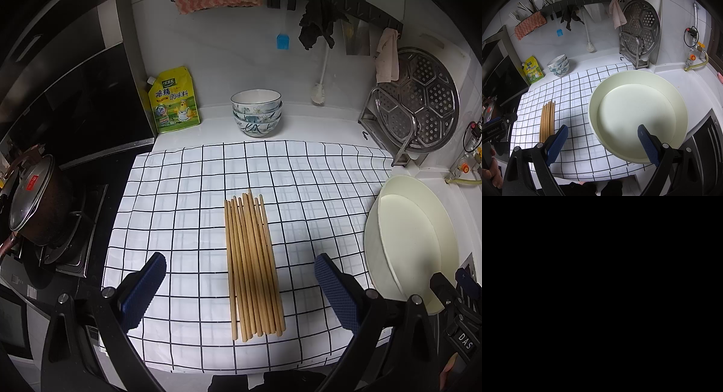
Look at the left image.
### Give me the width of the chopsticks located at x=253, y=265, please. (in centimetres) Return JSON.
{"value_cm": 7.3}

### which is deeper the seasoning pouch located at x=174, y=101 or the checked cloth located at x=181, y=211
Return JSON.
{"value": "seasoning pouch"}

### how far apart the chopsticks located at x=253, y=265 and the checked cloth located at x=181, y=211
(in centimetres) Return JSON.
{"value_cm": 16.2}

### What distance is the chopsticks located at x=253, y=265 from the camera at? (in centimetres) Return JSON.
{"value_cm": 27.0}

